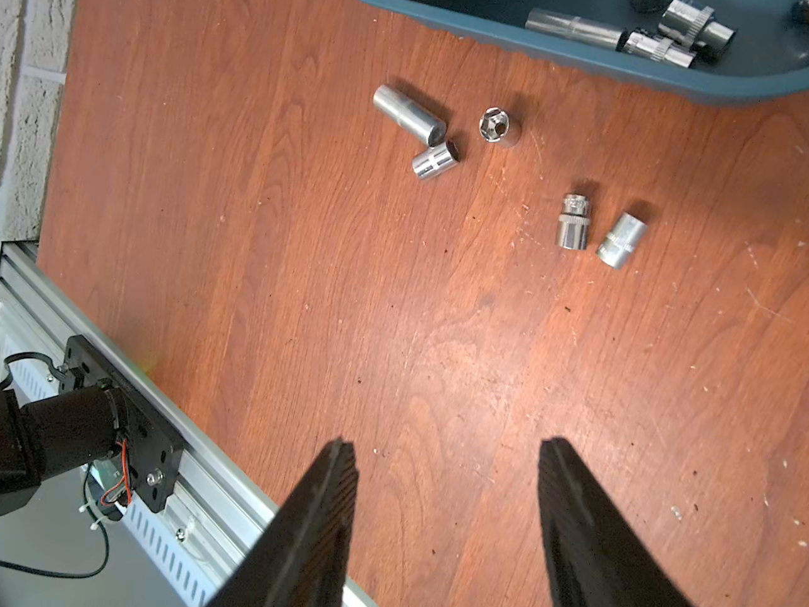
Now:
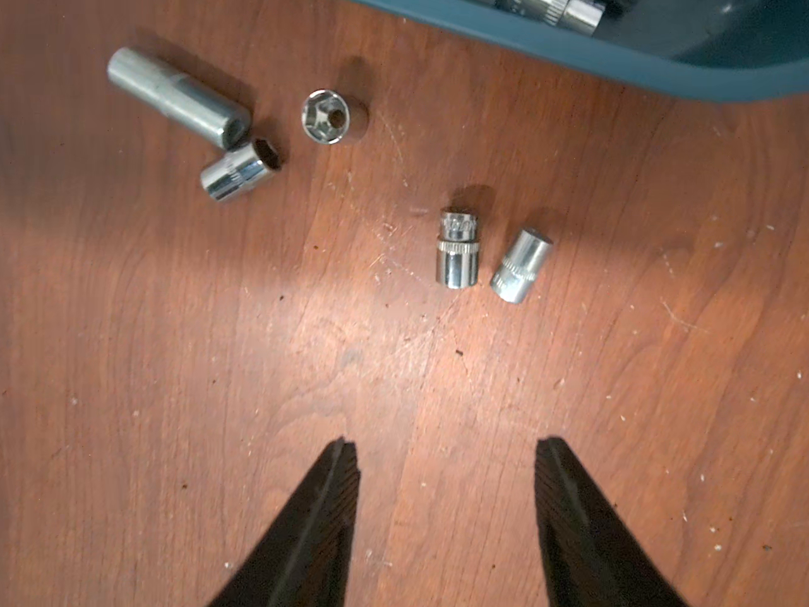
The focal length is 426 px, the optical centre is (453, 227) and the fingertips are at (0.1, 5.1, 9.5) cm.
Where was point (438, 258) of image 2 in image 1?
[558, 228]
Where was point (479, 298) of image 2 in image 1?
[587, 267]
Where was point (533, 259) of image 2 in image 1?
[631, 233]
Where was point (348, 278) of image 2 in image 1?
[492, 242]
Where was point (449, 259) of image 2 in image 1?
[565, 227]
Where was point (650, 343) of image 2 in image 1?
[734, 324]
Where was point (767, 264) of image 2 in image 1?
out of view
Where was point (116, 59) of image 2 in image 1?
[378, 91]
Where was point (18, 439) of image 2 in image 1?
[270, 328]
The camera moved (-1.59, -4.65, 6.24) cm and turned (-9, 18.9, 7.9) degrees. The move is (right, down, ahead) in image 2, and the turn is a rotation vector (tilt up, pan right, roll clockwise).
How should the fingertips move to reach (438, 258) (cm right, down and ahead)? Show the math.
Match in image 1: (558, 228)
Lens distortion: small
With the camera's turn undone = (558, 228) rotated by (9, -18.9, -7.9) degrees = (410, 156)
Parallax in y = 156 − 258 = -102 px
Pixels from centre = 156 − 227 = -71 px
Depth = (focal length × move down − pixels from centre × move ahead) / parallax = (426 × (-4.65) − (-71) × 6.24) / (-102) = (-1980.9 − (-443.04)) / (-102) = -1537.86 / (-102) = 15.1 cm
Right of the camera = (x − centre x) × depth / focal length = (438 − 453) × 15.1 / 426 = -0.5 cm
Down from the camera = (y − centre y) × depth / focal length = (258 − 227) × 15.1 / 426 = 1.1 cm
Offset = (right, down, depth) − fingertips = (-0.5, 1.1, 15.1) − (0.1, 5.1, 9.5) = (-0.6, -4.0, 5.6) cm
Between the fingers? no
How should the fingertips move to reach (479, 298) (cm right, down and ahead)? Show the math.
Match in image 1: (587, 267)
Lens distortion: small
With the camera's turn undone = (587, 267) rotated by (9, -18.9, -7.9) degrees = (442, 191)
Parallax in y = 191 − 298 = -107 px
Pixels from centre = 191 − 227 = -36 px
Depth = (focal length × move down − pixels from centre × move ahead) / parallax = (426 × (-4.65) − (-36) × 6.24) / (-107) = (-1980.9 − (-224.64)) / (-107) = -1756.26 / (-107) = 16.4 cm
Right of the camera = (x − centre x) × depth / focal length = (479 − 453) × 16.4 / 426 = 1.0 cm
Down from the camera = (y − centre y) × depth / focal length = (298 − 227) × 16.4 / 426 = 2.7 cm
Offset = (right, down, depth) − fingertips = (1.0, 2.7, 16.4) − (0.1, 5.1, 9.5) = (0.9, -2.4, 6.9) cm
Between the fingers? no
